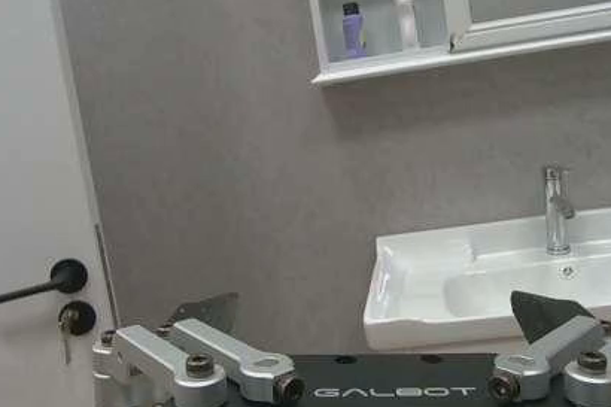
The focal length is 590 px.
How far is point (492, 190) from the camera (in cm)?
133.1
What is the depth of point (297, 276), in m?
1.408
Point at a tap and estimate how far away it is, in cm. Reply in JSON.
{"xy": [559, 209], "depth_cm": 119.2}
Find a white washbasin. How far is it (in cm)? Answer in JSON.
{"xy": [443, 284], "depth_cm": 117.6}
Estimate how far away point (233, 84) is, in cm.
136.8
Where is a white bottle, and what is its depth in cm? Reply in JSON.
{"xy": [404, 0], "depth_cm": 122.2}
